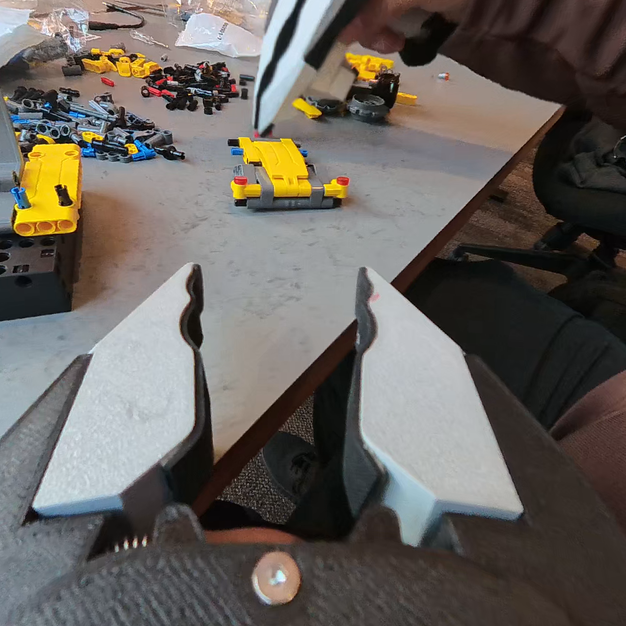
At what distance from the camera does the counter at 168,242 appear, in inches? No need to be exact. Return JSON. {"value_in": 8}
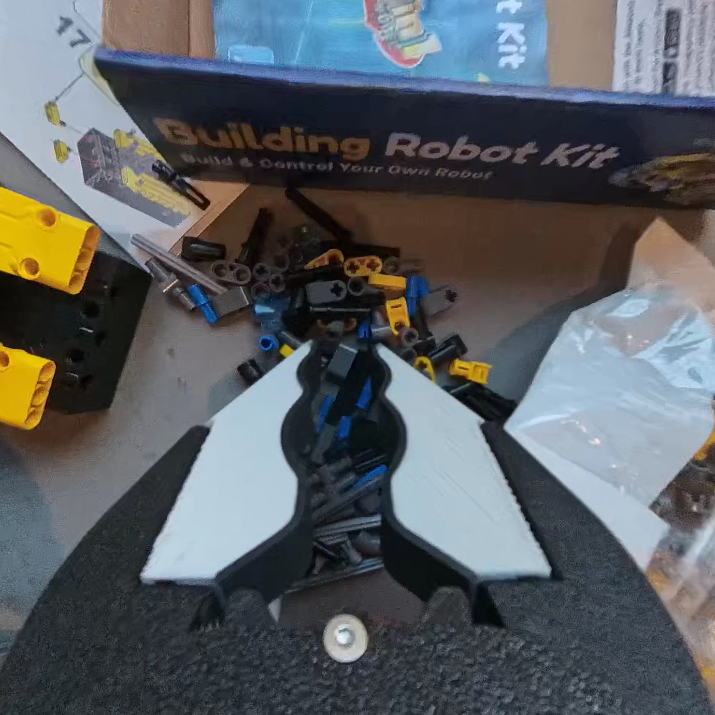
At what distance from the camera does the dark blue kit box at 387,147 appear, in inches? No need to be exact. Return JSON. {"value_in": 5}
